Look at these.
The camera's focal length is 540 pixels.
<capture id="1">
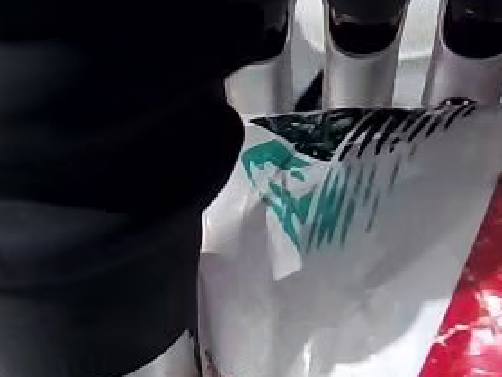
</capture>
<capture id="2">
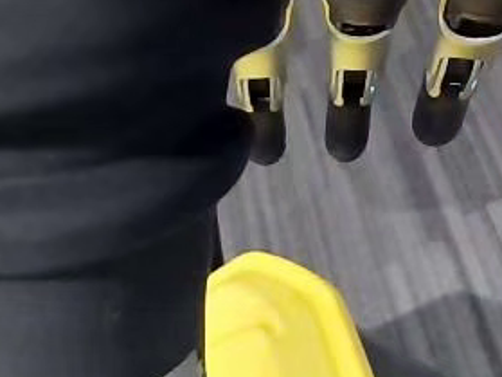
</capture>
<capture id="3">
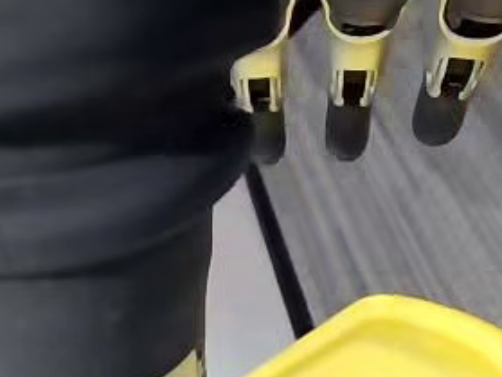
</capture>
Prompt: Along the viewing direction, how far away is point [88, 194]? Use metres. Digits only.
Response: 0.047

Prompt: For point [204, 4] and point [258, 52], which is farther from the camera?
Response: point [258, 52]

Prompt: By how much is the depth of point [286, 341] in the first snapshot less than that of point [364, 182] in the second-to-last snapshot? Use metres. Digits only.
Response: 0.787

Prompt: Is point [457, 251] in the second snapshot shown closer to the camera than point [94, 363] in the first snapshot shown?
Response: No.

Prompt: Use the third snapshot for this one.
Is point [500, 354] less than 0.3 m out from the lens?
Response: Yes.

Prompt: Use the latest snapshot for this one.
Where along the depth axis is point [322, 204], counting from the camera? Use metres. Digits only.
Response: 0.908

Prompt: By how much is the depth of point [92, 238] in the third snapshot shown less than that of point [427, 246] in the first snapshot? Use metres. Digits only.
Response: 0.025

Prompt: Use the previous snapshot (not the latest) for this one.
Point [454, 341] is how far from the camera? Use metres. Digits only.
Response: 0.658

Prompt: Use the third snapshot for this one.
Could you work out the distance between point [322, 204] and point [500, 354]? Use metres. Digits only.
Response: 0.698

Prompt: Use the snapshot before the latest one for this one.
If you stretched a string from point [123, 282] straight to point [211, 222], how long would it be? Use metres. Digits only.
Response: 0.014

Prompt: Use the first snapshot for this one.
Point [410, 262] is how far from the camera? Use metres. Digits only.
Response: 0.073

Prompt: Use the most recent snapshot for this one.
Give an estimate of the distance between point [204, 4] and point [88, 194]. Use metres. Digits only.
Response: 0.019

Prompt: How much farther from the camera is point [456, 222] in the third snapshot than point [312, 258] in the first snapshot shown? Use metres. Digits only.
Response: 0.642

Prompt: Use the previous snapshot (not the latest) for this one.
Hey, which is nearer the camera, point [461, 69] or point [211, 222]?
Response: point [211, 222]

